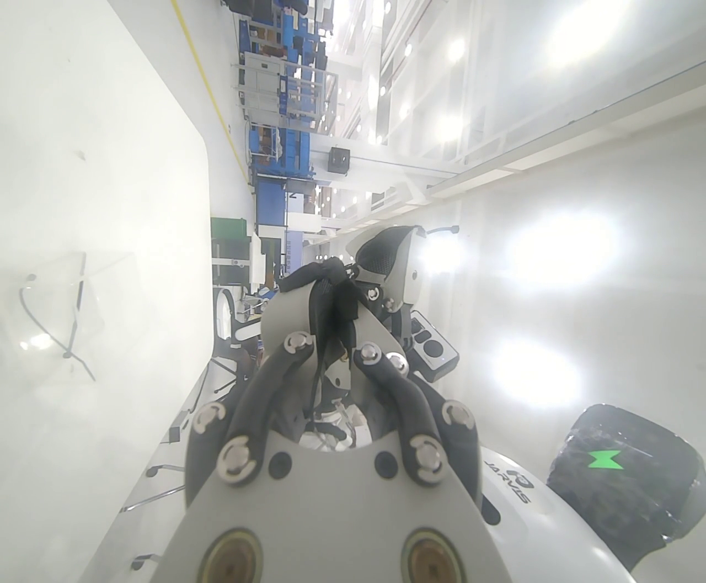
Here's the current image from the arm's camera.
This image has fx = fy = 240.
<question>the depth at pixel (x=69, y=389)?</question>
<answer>approximately 23.2 cm</answer>
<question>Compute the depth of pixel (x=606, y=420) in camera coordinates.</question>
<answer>approximately 48.1 cm</answer>
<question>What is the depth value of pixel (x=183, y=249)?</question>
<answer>approximately 49.9 cm</answer>
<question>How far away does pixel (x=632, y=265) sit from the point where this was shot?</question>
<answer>approximately 334.2 cm</answer>
